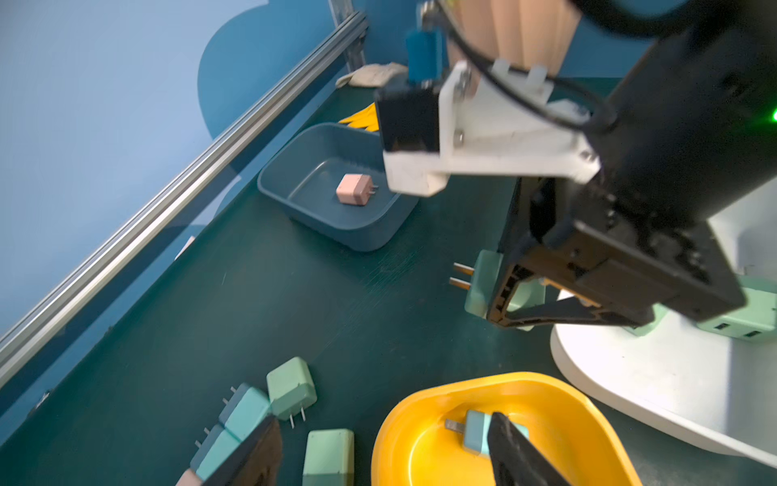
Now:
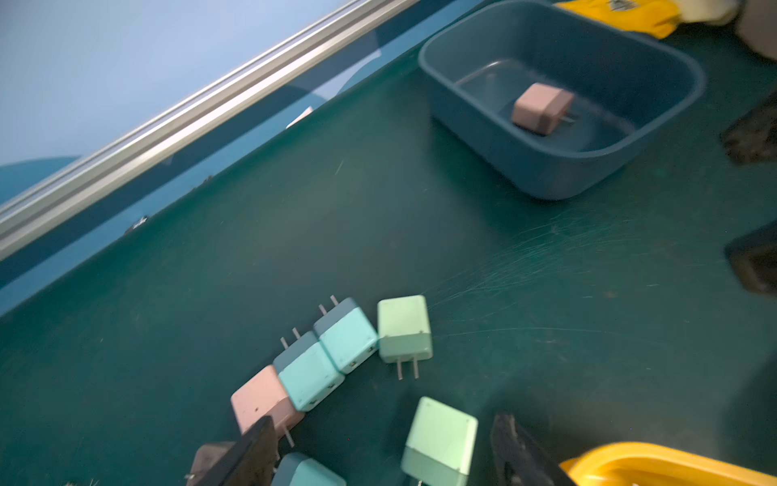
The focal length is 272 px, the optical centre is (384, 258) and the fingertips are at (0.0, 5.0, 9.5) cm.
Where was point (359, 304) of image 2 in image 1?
[251, 384]
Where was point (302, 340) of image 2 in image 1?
[211, 434]
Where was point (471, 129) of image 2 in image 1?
[309, 221]
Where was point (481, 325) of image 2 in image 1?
[347, 358]
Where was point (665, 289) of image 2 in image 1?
[451, 283]
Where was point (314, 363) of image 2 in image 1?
[223, 448]
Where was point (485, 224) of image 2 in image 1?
[338, 282]
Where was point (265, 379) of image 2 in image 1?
[186, 481]
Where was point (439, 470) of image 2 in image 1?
[327, 479]
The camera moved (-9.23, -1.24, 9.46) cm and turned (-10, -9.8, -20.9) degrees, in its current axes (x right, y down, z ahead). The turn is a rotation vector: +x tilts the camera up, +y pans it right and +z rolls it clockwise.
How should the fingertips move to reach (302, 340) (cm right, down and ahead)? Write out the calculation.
Same point in image 1: (211, 434)
Lens distortion: small
Without the rotation = (211, 434) rotated by (10, 9.8, 20.9) degrees = (245, 309)
Shift in x = 245 - 302 = -57 px
Pixels from centre = 245 - 384 = -139 px
Depth = (focal length * move right - pixels from centre * move ahead) / shift = (272 * (-9.23) - (-139) * 9.46) / (-57) = (-2510.56 - (-1314.94)) / (-57) = -1195.62 / (-57) = 21.0 cm
Right of the camera ~ -6.4 cm
Down from the camera ~ 5.9 cm
Offset = (right, down, depth) - fingertips = (-6.4, 5.9, 21.0) - (0.0, 5.0, 9.5) = (-6.4, 0.9, 11.5) cm
Is that point where the fingertips would close? no
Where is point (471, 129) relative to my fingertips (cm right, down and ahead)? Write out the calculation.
Same point in image 1: (309, 221)
Lens distortion: small
Without the rotation = (309, 221) rotated by (10, 9.8, 20.9) degrees = (381, 157)
Shift in x = 381 - 471 = -90 px
Pixels from centre = 381 - 384 = -3 px
Depth = (focal length * move right - pixels from centre * move ahead) / shift = (272 * (-9.23) - (-3) * 9.46) / (-90) = (-2510.56 - (-28.38)) / (-90) = -2482.18 / (-90) = 27.6 cm
Right of the camera ~ 8.9 cm
Down from the camera ~ -12.3 cm
Offset = (right, down, depth) - fingertips = (8.9, -12.3, 27.6) - (0.0, 5.0, 9.5) = (8.9, -17.3, 18.1) cm
Is that point where the fingertips would close? no
